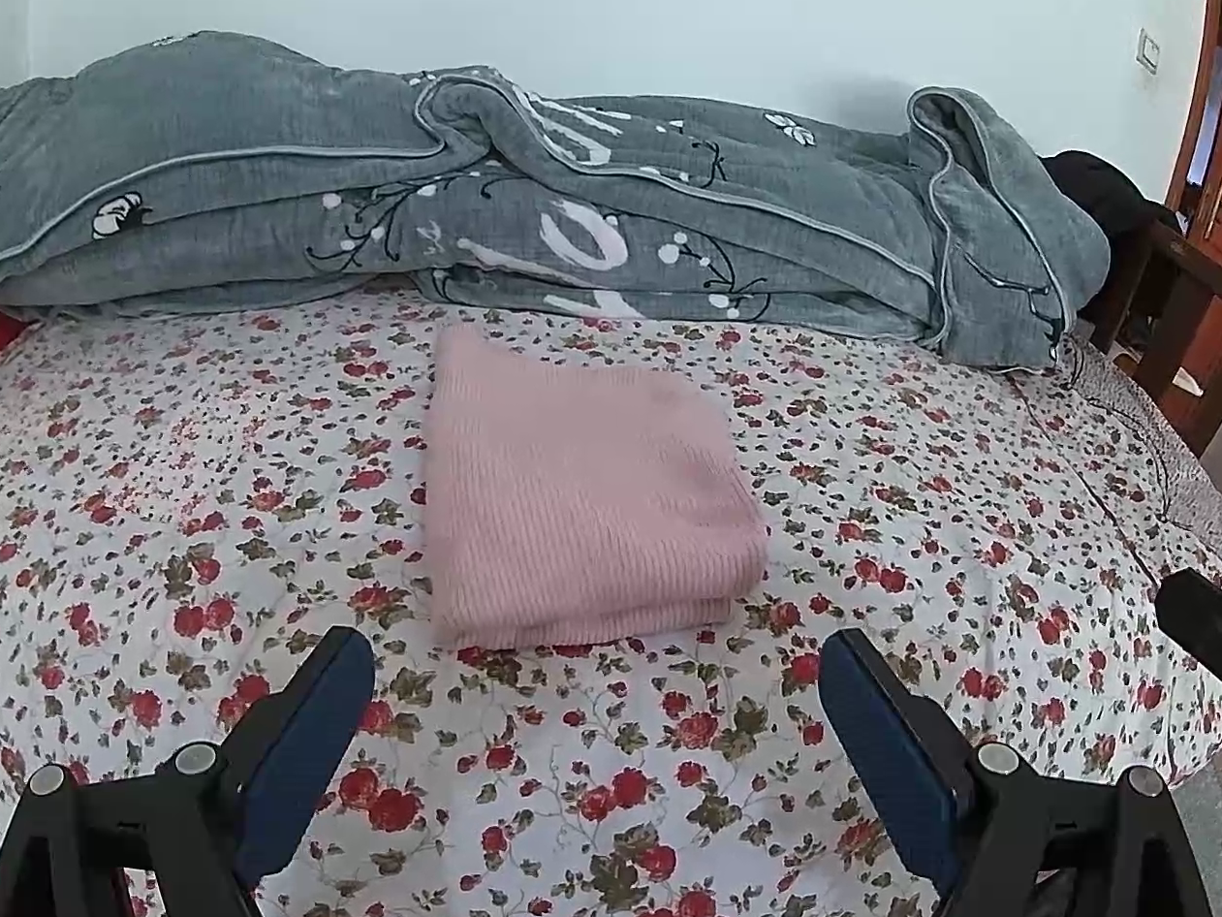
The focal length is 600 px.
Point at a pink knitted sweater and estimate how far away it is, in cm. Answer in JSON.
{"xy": [592, 508], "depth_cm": 30.8}
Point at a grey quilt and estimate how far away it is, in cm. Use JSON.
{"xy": [204, 171], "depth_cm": 44.0}
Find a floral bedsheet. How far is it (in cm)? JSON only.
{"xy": [156, 508], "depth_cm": 34.2}
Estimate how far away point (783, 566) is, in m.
0.369
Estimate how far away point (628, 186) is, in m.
0.581
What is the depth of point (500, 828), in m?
0.239
